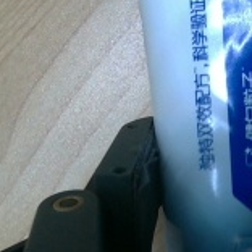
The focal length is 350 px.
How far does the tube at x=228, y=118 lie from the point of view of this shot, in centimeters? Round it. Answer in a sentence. Relative to the camera, the tube at x=228, y=118 sits at a depth of 7 centimeters.
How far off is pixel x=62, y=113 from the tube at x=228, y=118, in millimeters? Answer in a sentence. As the crow flies, the tube at x=228, y=118 to pixel x=62, y=113 is 61 millimeters.
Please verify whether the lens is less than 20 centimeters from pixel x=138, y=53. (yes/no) Yes.
